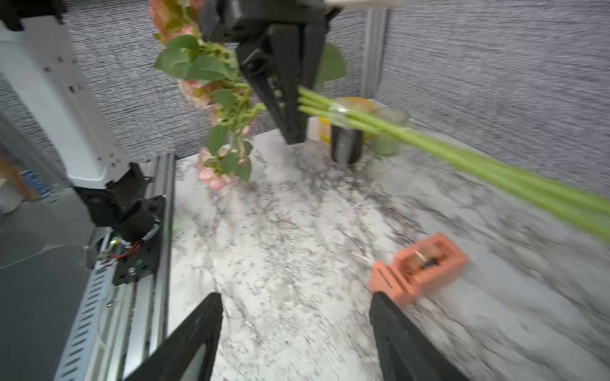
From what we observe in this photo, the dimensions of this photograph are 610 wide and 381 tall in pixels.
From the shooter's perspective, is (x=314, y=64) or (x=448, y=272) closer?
(x=314, y=64)

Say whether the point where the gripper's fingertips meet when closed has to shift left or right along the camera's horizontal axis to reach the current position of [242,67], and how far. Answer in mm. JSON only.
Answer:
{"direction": "left", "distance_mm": 47}

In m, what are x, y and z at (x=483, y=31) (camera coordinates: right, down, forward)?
(0.420, -0.323, 0.479)

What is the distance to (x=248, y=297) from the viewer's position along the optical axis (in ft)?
1.081

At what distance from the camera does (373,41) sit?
71.1 cm

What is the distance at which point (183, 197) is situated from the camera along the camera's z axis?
528 mm

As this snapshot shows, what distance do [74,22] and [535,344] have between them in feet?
3.266

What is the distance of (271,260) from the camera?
37.5 cm

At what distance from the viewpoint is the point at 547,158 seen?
16.84 inches

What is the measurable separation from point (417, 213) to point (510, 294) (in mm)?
164

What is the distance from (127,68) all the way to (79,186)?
402mm

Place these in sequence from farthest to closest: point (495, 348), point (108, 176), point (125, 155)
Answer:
point (125, 155) → point (108, 176) → point (495, 348)

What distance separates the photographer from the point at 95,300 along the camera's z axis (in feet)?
1.141

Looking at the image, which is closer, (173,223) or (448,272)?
(448,272)

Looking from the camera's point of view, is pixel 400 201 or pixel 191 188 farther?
pixel 191 188

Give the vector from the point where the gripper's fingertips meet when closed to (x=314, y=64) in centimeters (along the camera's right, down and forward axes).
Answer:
(1.2, -13.6, 6.7)

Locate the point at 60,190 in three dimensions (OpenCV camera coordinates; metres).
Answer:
(-0.670, 0.015, 0.600)

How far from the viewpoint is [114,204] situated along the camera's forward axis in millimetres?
349

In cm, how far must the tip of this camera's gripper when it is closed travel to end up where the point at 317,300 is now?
24.9

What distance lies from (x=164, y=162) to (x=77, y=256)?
31.3 centimetres

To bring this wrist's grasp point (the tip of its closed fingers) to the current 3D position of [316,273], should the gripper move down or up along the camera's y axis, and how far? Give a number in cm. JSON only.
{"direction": "down", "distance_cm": 8.3}

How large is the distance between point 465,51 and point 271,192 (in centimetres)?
57.5

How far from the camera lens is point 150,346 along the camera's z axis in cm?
29.3

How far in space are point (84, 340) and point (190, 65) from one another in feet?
1.274

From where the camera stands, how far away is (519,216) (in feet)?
1.272

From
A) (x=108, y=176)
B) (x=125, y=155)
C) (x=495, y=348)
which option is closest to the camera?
(x=495, y=348)

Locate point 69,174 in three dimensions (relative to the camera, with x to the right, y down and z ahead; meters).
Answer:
(-0.336, -0.014, 0.313)
